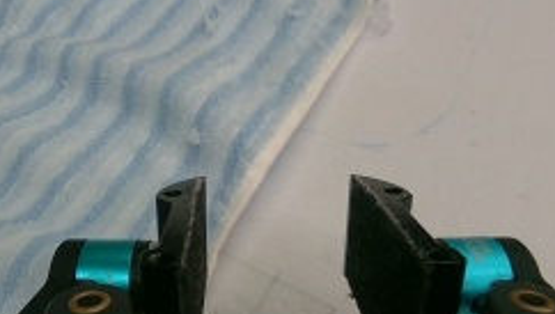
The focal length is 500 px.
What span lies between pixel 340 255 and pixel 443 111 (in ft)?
0.247

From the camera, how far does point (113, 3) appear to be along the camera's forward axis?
0.811ft

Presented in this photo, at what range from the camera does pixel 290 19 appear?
235 mm

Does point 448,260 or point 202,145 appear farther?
point 202,145

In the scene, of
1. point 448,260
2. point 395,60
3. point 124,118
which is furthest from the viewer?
point 395,60

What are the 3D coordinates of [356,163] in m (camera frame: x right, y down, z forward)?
(0.027, 0.003, 0.180)

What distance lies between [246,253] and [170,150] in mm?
53

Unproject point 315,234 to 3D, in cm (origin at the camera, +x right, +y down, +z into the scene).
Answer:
(1.2, 2.5, 16.0)

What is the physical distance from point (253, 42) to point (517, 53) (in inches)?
4.26

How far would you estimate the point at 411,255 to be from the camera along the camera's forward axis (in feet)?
0.252

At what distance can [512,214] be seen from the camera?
0.543 feet

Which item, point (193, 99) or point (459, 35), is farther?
point (459, 35)

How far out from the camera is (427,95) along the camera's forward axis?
201 millimetres

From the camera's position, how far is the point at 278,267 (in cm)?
15.3

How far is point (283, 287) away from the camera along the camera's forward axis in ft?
0.486

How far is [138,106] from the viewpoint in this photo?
0.199m

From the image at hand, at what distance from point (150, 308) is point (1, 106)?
16.8cm
